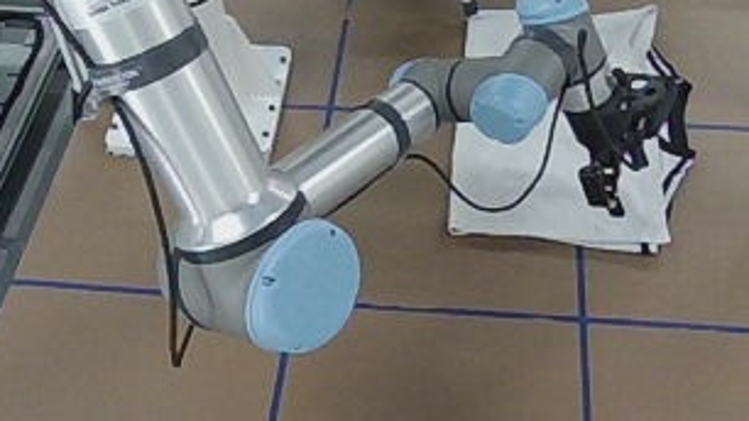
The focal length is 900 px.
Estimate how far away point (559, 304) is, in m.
1.26
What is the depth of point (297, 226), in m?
0.75
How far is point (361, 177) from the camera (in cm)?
99.7
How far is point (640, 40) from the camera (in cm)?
154.4
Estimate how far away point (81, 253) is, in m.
1.30
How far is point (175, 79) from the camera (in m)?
0.67
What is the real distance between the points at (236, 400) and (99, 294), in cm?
27.2
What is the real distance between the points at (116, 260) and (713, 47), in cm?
106.8
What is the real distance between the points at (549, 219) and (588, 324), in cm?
18.4
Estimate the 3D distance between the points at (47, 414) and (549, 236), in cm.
72.5
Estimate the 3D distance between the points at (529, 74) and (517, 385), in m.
0.40
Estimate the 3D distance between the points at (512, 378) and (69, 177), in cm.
74.8
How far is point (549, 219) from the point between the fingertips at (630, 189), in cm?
13.7
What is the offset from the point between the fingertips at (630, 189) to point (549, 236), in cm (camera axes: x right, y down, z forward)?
-9.8, 5.5, 8.1
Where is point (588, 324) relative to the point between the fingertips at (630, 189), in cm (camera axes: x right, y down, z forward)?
-5.6, 18.3, 0.5
